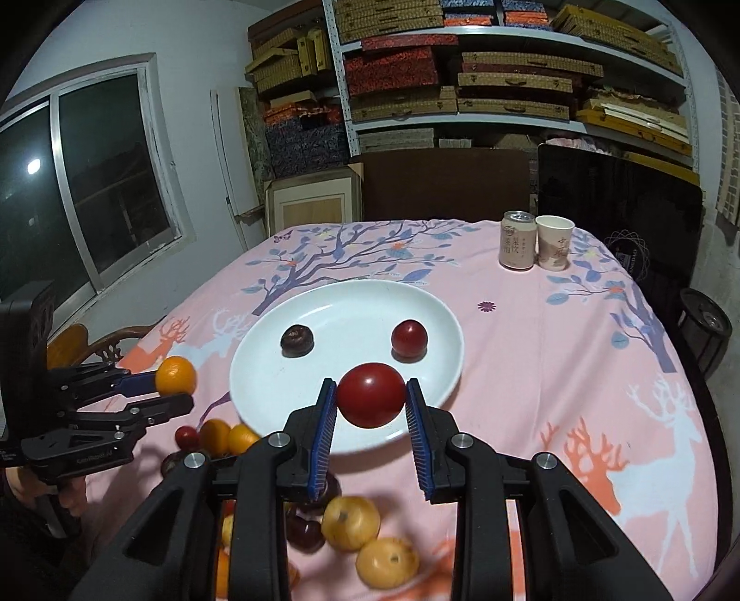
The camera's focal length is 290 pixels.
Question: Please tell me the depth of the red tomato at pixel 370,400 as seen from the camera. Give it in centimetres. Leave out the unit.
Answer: 11.3

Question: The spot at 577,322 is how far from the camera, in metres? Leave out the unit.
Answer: 0.302

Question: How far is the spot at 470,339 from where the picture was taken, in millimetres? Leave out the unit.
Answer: 326

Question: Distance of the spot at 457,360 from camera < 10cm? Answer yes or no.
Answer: No.

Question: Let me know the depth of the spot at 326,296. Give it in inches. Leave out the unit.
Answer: 15.7

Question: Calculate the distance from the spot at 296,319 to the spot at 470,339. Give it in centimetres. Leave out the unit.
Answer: 22.8

